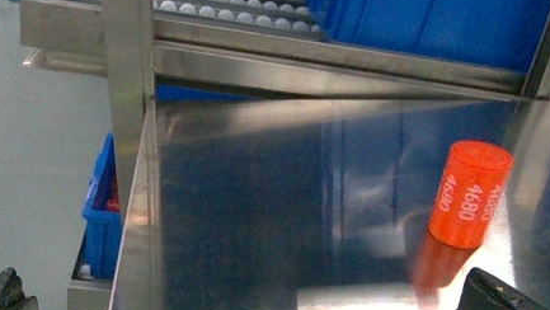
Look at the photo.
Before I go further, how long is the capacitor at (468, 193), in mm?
95 mm.

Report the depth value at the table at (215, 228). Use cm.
47.4 cm.

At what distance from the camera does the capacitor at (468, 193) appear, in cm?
41.8 cm.

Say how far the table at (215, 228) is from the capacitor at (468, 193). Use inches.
8.6 in.

